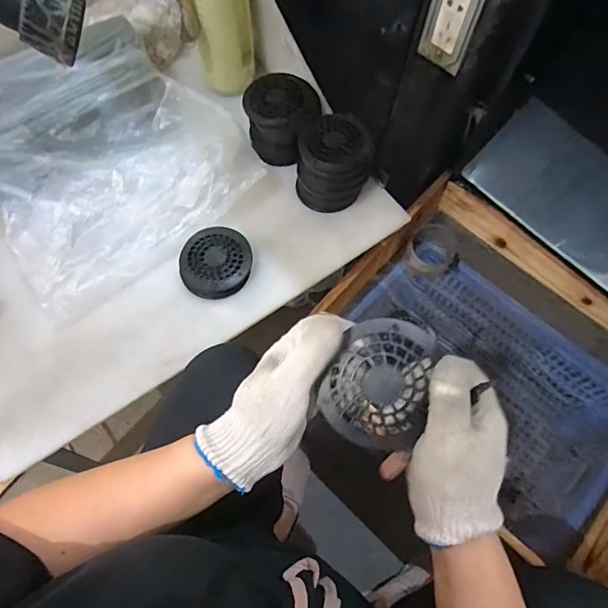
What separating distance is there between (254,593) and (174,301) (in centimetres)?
42.4

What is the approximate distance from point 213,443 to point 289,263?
37.9 centimetres

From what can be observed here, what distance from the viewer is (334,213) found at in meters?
0.697

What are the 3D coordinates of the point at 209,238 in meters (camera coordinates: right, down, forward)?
(-0.140, -0.089, 0.627)

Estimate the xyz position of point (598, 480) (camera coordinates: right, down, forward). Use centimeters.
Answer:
(46.2, 28.5, 67.9)

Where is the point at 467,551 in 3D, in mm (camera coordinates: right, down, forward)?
(115, 178, 293)

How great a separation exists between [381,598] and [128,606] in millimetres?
637

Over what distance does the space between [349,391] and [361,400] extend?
0.037ft

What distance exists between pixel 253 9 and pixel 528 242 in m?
0.581

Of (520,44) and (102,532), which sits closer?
(102,532)

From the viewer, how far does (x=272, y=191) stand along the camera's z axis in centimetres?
69.7

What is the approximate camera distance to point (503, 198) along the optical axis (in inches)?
29.42

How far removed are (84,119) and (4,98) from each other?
4.43 inches

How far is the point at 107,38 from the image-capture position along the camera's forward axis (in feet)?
2.250

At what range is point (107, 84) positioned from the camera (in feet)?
2.096

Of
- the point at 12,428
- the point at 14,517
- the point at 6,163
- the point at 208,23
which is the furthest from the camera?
the point at 208,23

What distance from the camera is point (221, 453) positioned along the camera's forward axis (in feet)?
1.004

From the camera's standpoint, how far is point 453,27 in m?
0.627

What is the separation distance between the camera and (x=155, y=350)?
0.571 m

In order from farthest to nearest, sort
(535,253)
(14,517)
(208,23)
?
1. (535,253)
2. (208,23)
3. (14,517)

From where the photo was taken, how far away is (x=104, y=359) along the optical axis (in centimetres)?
56.3

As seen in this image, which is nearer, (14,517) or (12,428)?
(14,517)

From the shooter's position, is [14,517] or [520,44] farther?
[520,44]
